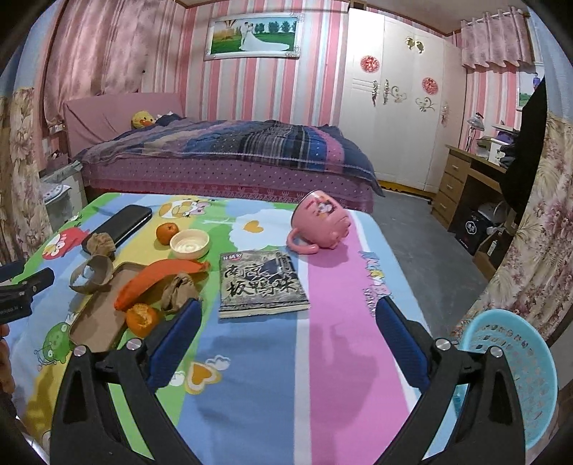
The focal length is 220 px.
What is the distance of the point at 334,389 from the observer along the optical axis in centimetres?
16.0

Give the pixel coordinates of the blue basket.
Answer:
[533, 381]

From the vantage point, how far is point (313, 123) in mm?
2669

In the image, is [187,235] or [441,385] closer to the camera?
[441,385]

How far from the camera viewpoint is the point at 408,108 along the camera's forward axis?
1.89 m

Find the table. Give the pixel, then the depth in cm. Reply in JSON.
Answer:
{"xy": [322, 357], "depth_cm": 19.0}

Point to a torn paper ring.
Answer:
(89, 273)

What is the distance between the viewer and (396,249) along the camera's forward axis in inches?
51.21

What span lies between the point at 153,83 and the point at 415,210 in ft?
11.34

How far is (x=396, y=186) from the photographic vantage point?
92.91 inches

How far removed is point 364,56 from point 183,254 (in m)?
2.56

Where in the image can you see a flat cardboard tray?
[95,322]

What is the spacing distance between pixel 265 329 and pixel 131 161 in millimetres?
1381

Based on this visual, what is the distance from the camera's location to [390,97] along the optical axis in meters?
1.86

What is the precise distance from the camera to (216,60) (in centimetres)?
224.4

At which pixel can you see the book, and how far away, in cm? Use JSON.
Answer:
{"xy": [261, 282], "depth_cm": 25.3}

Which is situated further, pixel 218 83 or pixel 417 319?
pixel 218 83

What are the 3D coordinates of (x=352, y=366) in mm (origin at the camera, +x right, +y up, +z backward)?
(63, -128, -181)

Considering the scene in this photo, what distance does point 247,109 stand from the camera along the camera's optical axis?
263.6 cm

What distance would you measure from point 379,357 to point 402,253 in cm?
124.6

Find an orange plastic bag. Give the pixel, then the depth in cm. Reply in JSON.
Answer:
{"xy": [157, 277], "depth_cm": 20.1}

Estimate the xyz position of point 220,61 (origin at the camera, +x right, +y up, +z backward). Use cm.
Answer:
(-92.3, 240.6, -226.1)
